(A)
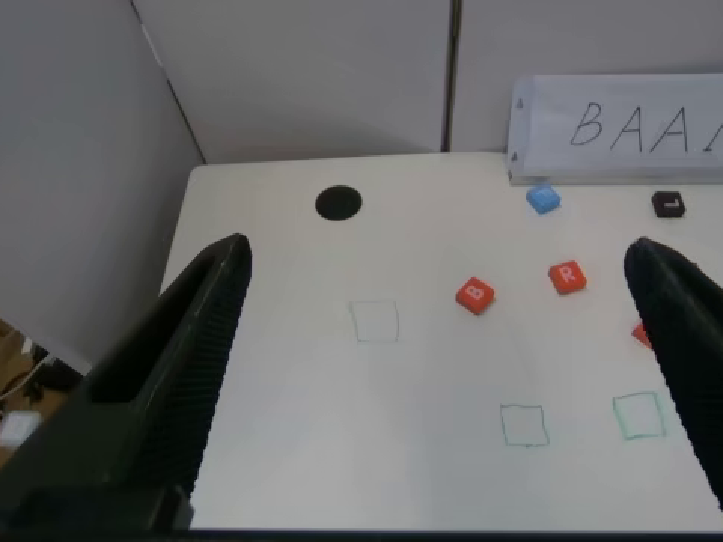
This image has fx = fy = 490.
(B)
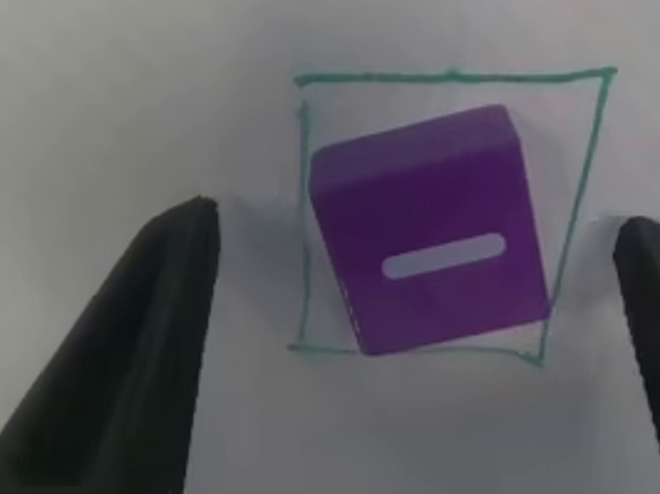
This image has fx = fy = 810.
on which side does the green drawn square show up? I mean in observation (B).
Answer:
Right
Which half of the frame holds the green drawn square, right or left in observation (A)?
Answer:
Right
